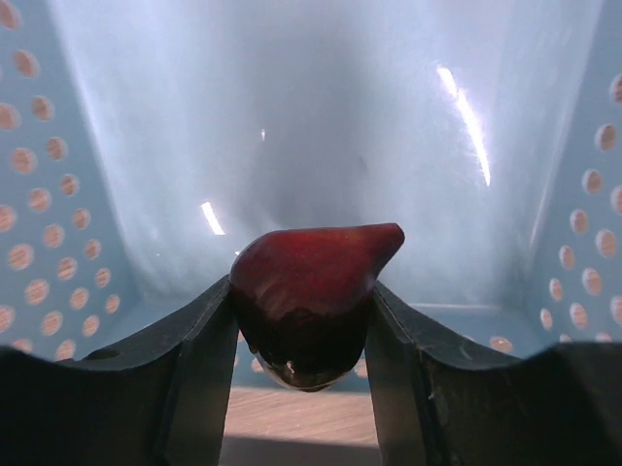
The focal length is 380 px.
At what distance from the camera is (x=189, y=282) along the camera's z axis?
194 millimetres

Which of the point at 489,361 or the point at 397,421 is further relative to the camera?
the point at 397,421

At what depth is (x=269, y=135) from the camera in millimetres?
152

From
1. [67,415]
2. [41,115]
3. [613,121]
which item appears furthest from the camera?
[41,115]

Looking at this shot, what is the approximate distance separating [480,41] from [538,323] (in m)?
0.113

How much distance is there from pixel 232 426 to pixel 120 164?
0.179m

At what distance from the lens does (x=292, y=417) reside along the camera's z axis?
0.779 ft

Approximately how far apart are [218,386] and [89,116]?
0.412 feet

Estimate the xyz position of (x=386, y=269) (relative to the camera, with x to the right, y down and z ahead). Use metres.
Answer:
(0.037, 0.015, 0.176)

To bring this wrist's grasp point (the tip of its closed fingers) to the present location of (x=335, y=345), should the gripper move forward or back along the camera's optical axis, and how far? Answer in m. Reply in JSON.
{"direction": "back", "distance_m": 0.036}

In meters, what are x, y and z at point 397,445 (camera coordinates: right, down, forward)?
(0.021, 0.047, 0.086)

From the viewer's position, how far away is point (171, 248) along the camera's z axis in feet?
0.605

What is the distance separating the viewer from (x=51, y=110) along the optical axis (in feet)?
0.468

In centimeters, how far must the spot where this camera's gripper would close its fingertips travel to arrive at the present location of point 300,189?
4.0

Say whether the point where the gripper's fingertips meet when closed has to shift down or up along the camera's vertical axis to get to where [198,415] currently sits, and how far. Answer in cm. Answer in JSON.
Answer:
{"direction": "down", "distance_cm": 2.2}

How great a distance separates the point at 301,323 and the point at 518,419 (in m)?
0.070

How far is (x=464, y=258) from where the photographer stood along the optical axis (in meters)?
0.168

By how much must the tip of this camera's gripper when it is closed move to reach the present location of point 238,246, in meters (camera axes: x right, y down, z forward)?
(-0.029, -0.014, 0.029)

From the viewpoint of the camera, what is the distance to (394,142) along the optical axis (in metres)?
0.148

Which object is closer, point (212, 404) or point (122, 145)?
point (212, 404)

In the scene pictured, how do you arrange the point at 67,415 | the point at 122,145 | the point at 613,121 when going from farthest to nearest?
the point at 122,145 → the point at 613,121 → the point at 67,415

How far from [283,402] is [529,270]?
0.155m

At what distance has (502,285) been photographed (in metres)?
0.171

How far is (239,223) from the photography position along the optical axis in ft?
0.569

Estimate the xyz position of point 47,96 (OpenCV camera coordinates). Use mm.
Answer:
(-96, -52, 140)

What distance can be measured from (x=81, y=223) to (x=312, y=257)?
10.6 cm

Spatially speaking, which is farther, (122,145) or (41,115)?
(122,145)
